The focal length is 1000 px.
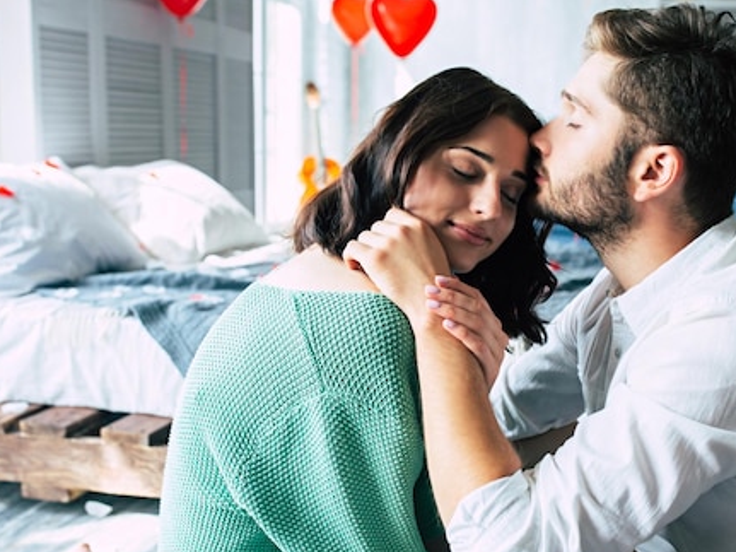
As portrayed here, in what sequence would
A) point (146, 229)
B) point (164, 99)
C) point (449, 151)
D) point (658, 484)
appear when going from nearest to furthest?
1. point (658, 484)
2. point (449, 151)
3. point (146, 229)
4. point (164, 99)

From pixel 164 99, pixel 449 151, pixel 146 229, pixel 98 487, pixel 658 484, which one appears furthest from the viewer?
pixel 164 99

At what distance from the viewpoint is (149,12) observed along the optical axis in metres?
4.07

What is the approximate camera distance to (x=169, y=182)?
3.54 m

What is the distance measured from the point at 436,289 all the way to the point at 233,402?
0.26 m

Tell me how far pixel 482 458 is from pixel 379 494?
0.50ft

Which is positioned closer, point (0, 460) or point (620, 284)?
point (620, 284)

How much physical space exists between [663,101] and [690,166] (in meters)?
0.09

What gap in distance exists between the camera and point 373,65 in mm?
7371

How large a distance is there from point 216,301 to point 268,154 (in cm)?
371

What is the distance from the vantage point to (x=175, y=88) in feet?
14.0

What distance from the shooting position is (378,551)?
3.71 feet

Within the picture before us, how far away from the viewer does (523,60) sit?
23.6 ft

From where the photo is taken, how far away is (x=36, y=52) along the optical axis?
3410mm

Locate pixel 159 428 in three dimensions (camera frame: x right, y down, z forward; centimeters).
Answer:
(-46, 34, 226)

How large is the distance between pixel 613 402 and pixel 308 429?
1.10ft

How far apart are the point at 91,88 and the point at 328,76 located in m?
3.46

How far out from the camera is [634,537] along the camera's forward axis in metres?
0.97

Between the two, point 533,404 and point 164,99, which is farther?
point 164,99

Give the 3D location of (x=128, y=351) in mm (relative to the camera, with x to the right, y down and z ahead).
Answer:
(-547, 173, 2333)

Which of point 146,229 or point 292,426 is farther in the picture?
point 146,229

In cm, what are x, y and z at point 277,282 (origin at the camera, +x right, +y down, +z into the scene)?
(-11, 1, 121)

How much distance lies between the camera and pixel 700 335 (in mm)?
985
